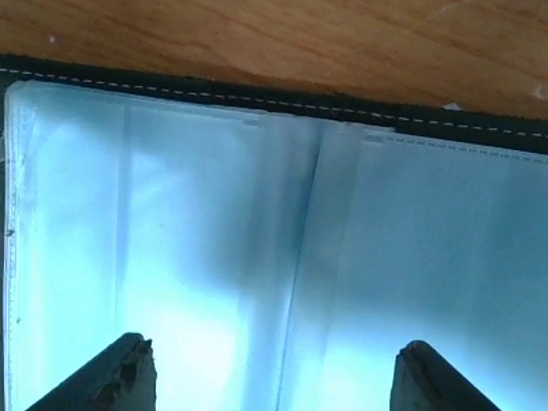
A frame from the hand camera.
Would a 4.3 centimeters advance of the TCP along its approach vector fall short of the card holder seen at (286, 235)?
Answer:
nope
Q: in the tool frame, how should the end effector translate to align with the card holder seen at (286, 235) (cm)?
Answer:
Jog 0.1 centimeters to the right and 0.6 centimeters up.
